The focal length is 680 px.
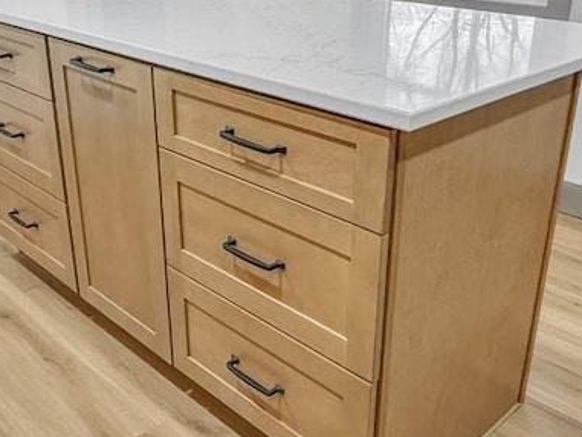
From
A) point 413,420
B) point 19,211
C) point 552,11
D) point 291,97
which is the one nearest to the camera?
point 291,97

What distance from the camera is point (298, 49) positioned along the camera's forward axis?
1268mm

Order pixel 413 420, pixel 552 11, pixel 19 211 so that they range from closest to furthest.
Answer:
pixel 413 420
pixel 19 211
pixel 552 11

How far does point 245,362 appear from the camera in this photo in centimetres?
142

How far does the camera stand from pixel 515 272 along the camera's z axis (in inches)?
56.2

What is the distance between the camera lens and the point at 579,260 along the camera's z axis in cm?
235

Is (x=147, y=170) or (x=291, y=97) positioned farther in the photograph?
(x=147, y=170)

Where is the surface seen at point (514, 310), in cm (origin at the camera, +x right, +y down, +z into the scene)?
(48, 20, 148)

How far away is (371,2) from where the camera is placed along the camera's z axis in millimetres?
1825

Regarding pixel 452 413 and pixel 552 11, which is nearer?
pixel 452 413

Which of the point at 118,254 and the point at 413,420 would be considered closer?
the point at 413,420

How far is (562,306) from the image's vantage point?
2098 mm

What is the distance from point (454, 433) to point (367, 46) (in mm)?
819

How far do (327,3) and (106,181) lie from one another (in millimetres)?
759

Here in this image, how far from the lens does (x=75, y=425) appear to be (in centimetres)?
159

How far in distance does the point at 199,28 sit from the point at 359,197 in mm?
663

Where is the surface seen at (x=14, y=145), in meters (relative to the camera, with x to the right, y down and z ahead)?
(-0.81, -0.21, 1.97)

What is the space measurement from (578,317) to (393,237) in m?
1.25

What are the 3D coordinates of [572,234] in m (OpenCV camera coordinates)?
(1.03, 0.06, 2.53)

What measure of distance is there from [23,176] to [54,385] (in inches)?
24.8

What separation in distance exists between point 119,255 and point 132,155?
0.31 meters

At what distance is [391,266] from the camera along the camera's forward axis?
106 cm

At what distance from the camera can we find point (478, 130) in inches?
44.1
